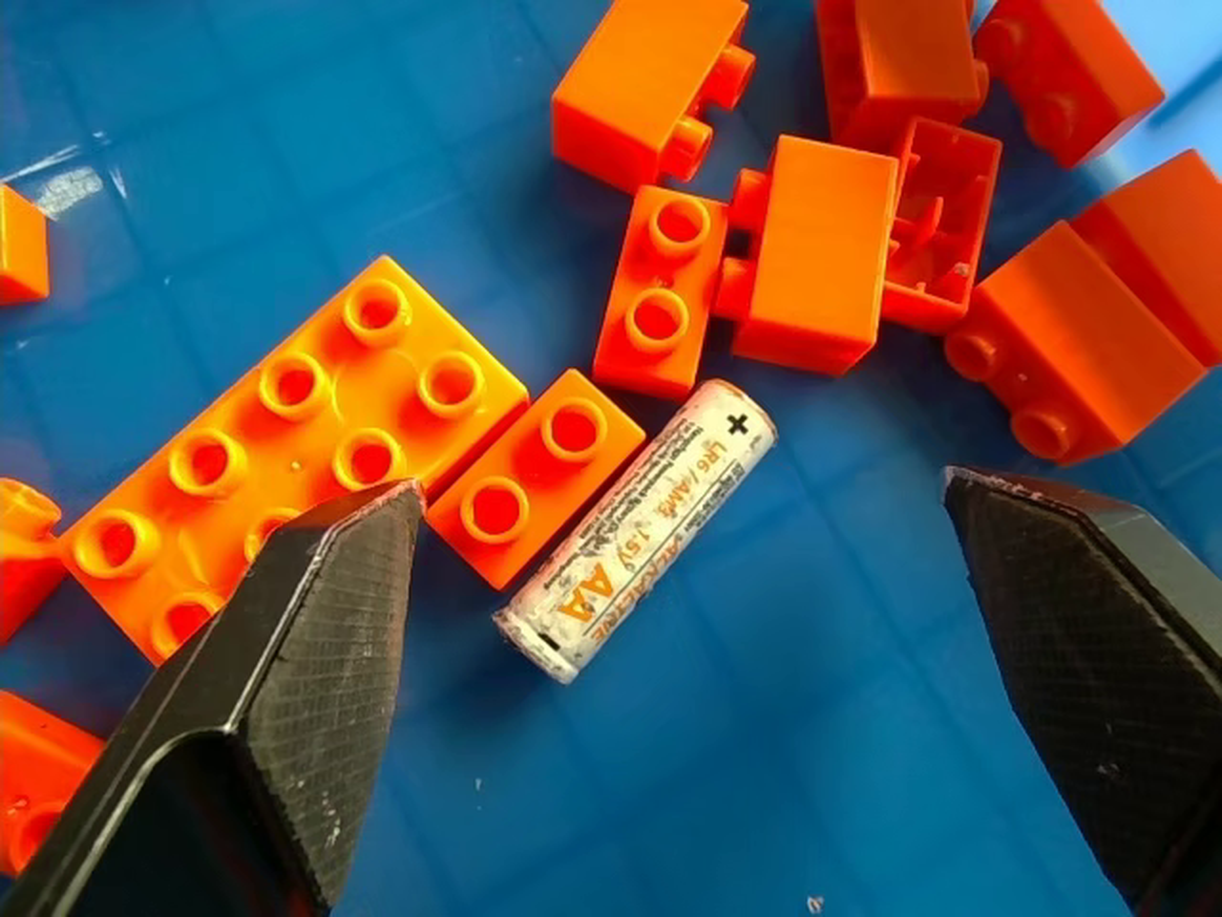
How far does the silver battery extend at its longest?
1: 0.079 meters
2: 0.019 meters
3: 0.031 meters
4: 0.049 meters
=> 4: 0.049 meters
how wide the silver battery is?
=> 0.013 meters.
In the real world, how wide is the orange brick at pixel column 541, row 472?
=> 0.016 meters.
